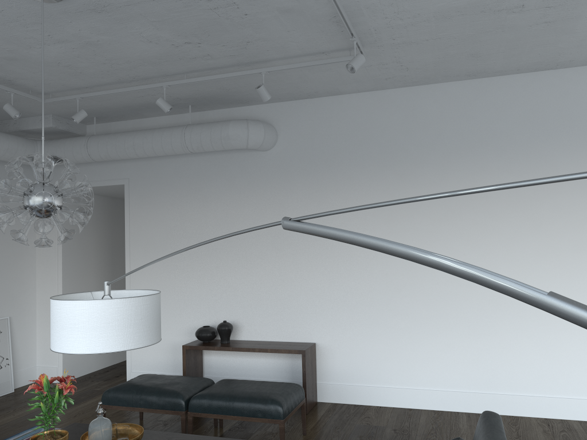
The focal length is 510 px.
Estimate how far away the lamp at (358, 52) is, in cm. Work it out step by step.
Edges: (356, 38), (349, 72)
Actual size: about 25.4 cm
Size in the image = sqrt((356 - 349)^2 + (72 - 38)^2) = 35 px
Depth = focal length * actual size / size in the image = 510 * 25.4 / 35 = 370.1 cm
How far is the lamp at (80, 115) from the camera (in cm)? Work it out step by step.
Edges: (73, 121), (85, 111)
Actual size: about 15.4 cm
Size in the image = sqrt((85 - 73)^2 + (121 - 111)^2) = 16 px
Depth = focal length * actual size / size in the image = 510 * 15.4 / 16 = 490.9 cm
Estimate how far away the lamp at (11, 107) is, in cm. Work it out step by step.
Edges: (11, 93), (20, 116)
Actual size: about 22.7 cm
Size in the image = sqrt((20 - 11)^2 + (116 - 93)^2) = 25 px
Depth = focal length * actual size / size in the image = 510 * 22.7 / 25 = 463.1 cm
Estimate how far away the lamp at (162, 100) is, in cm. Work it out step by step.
Edges: (163, 86), (171, 109)
Actual size: about 22.4 cm
Size in the image = sqrt((171 - 163)^2 + (109 - 86)^2) = 24 px
Depth = focal length * actual size / size in the image = 510 * 22.4 / 24 = 476.0 cm
